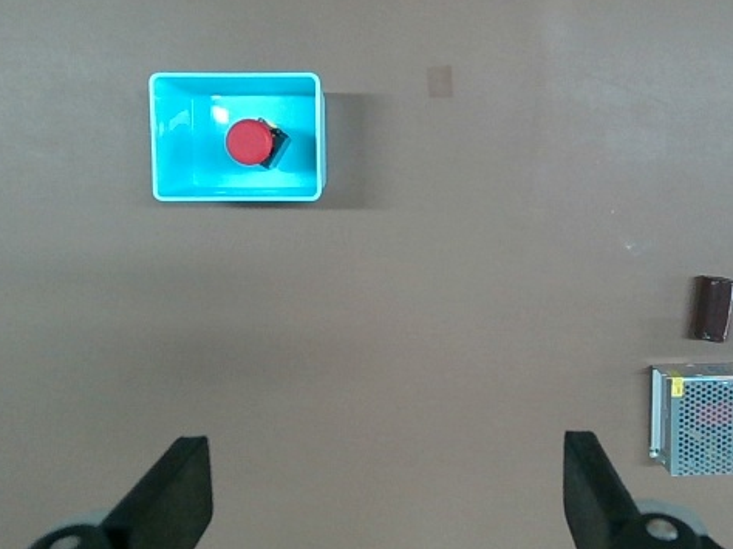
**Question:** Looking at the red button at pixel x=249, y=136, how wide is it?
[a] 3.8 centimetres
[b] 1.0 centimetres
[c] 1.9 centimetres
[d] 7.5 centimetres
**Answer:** a

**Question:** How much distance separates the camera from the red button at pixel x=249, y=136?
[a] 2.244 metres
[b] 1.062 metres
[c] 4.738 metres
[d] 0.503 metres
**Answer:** d

